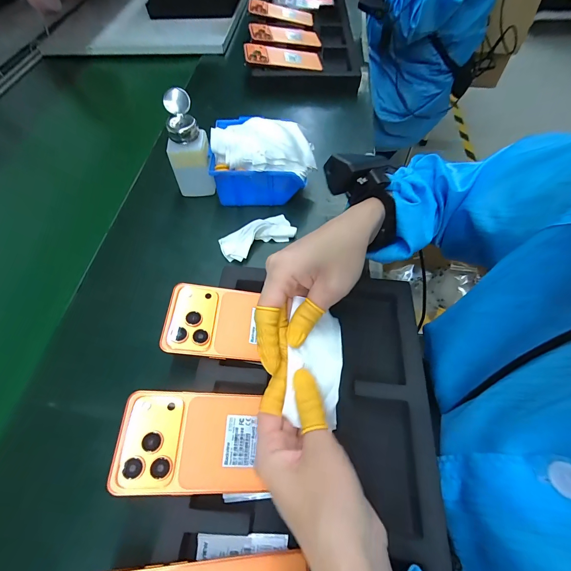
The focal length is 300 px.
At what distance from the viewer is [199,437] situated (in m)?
0.260

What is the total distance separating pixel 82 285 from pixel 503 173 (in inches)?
18.53

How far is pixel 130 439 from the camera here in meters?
0.244

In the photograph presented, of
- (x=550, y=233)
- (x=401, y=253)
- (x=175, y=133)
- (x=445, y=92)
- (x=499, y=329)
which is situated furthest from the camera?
(x=445, y=92)

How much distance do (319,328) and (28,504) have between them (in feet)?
1.033

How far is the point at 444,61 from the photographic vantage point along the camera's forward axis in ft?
2.735

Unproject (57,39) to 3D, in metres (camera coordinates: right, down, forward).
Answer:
(-0.534, -0.575, 0.702)

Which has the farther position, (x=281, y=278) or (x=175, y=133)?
(x=175, y=133)

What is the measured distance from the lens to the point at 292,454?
0.683 feet

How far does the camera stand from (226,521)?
240 mm

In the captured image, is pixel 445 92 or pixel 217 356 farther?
pixel 445 92

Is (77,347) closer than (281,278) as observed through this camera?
No

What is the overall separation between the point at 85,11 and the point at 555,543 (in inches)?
49.62

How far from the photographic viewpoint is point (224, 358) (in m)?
0.296

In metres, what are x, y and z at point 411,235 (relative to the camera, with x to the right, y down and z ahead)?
(0.114, -0.046, 0.272)

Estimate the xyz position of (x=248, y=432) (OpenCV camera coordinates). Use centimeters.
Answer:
(-3.3, 13.1, 26.8)

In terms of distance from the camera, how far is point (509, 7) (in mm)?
895

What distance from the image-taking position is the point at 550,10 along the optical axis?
4.862 feet

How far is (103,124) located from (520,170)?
1.238 metres

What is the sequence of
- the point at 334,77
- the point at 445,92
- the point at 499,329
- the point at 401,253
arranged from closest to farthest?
1. the point at 499,329
2. the point at 401,253
3. the point at 334,77
4. the point at 445,92

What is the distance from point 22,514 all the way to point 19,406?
95 mm

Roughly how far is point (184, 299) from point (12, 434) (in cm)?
20.9

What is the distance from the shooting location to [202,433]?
26.2 centimetres
